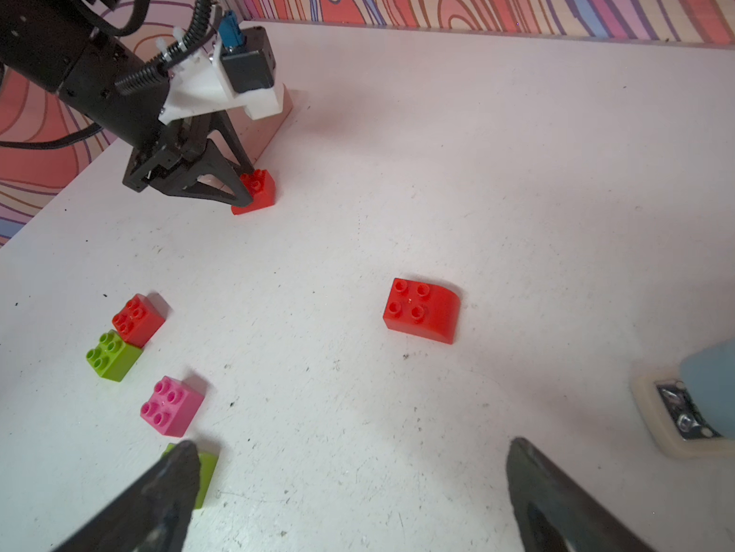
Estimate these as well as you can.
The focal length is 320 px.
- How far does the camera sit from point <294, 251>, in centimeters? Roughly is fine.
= 31
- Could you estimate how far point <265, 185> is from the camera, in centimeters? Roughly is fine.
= 34
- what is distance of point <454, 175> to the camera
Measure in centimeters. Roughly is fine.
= 30
